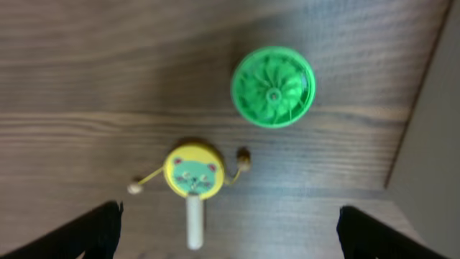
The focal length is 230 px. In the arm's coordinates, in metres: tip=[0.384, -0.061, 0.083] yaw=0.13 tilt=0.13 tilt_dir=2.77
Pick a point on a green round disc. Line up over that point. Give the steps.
Green round disc: at (274, 87)
Where the gripper would land: (243, 128)
Gap right in the picture ≈ 0.019 m
Gap up in the picture ≈ 0.038 m
Picture right, in the arm's axes = (cos(yaw), sin(yaw)) = (cos(0.13), sin(0.13)) = (0.992, 0.130)
Picture up, in the arm's axes = (-sin(yaw), cos(yaw)) = (-0.130, 0.992)
Move = gap right × picture right + gap up × picture up = 0.019 × (0.992, 0.130) + 0.038 × (-0.130, 0.992) = (0.014, 0.040) m
Goal = tip + move = (0.384, -0.061) + (0.014, 0.040) = (0.398, -0.021) m
Length of the move = √(0.014² + 0.040²) = 0.042 m
Lined up already (within 0.02 m)? 0.042 ≥ 0.02, so no
